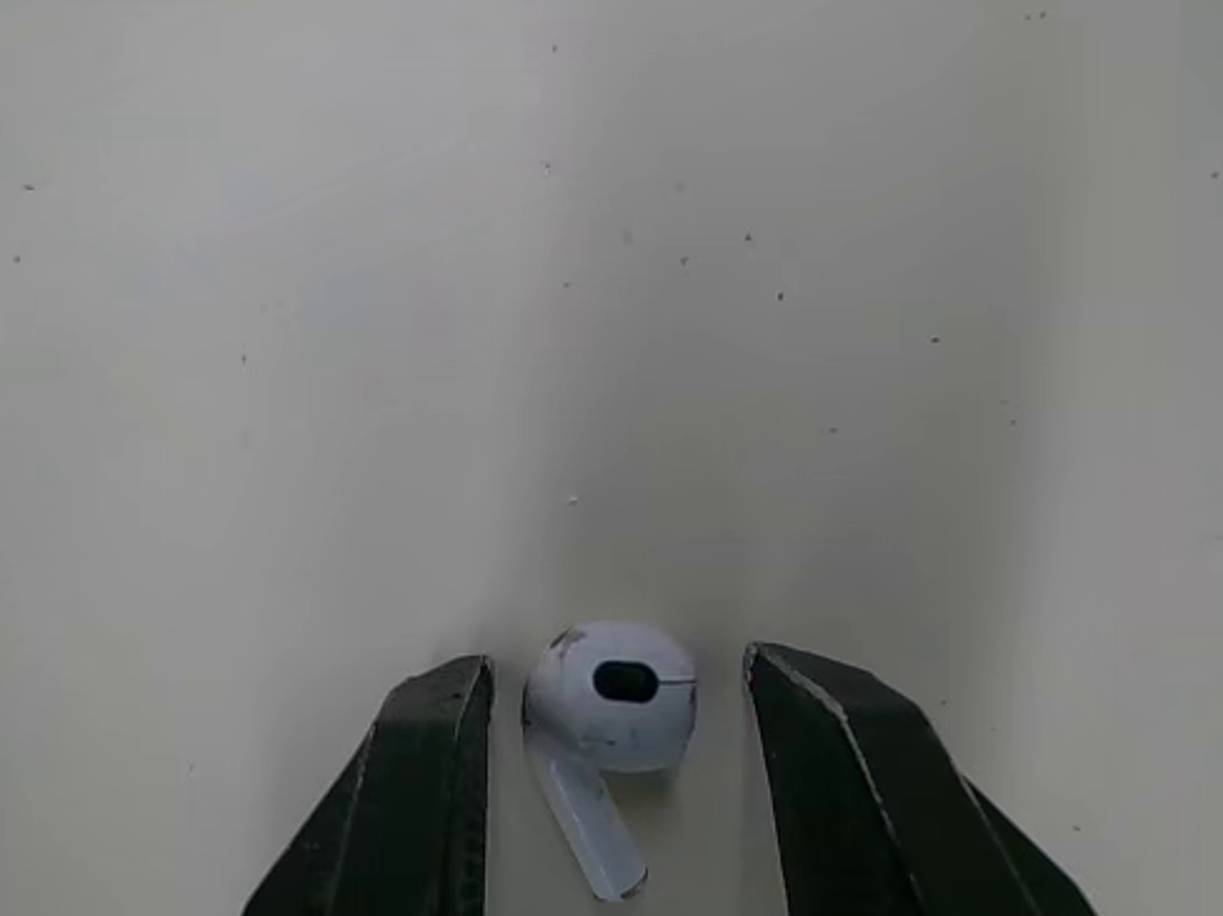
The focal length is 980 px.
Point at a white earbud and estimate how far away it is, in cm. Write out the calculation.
Location: (608, 694)
Endpoints: (568, 839), (635, 626)
Size in the image = √((635 − 568)² + (839 − 626)²) = 223 px
Physical size ≈ 2.3 cm
Depth = focal length × physical size ÷ size in the image = 980 × 2.3 ÷ 223 = 10.1 cm
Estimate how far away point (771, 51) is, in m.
0.095
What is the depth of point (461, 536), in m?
0.101
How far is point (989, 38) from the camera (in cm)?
9.5
